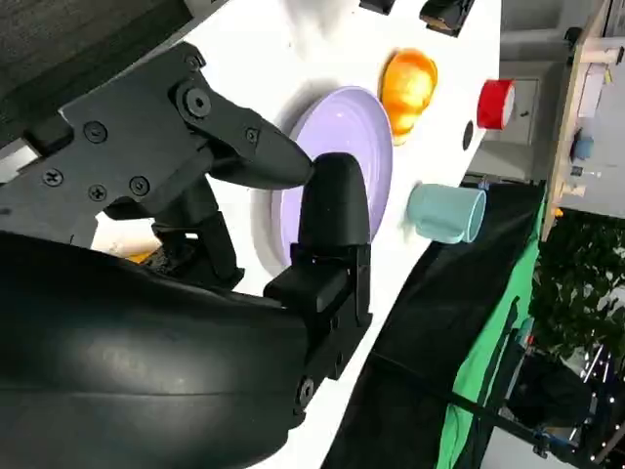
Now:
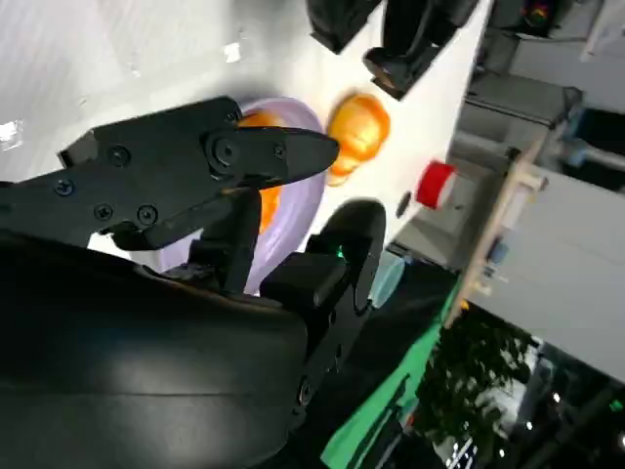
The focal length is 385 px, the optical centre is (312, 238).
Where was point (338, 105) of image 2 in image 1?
[384, 70]
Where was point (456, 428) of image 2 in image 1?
[582, 338]
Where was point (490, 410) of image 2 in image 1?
[616, 312]
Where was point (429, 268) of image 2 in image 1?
[509, 187]
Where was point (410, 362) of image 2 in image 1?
[516, 283]
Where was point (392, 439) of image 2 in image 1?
[516, 361]
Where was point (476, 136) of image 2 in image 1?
[526, 31]
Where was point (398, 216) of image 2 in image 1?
[466, 148]
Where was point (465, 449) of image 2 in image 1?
[597, 357]
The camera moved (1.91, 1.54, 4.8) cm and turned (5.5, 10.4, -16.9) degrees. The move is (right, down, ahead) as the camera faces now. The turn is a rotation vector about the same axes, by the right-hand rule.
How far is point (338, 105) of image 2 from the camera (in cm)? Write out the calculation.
Same point in image 1: (384, 70)
Lens distortion: small
Corrected for the turn = (384, 70) rotated by (-5.5, -10.4, 16.9) degrees = (351, 132)
Disparity in y = 132 − 105 = 27 px
Pixels from centre = 132 − 238 = -106 px
Depth = (focal length × move down − pixels from centre × move ahead) / disparity = (385 × 1.54 − (-106) × 4.8) / 27 = (592.9 − (-508.8)) / 27 = 1101.7 / 27 = 40.8 cm
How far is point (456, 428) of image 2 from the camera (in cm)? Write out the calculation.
Same point in image 1: (582, 338)
Lens distortion: small
Corrected for the turn = (582, 338) rotated by (-5.5, -10.4, 16.9) degrees = (455, 428)
Disparity in x = 455 − 456 = -1 px, too small to triangulate
Depth ≈ 420.4 cm
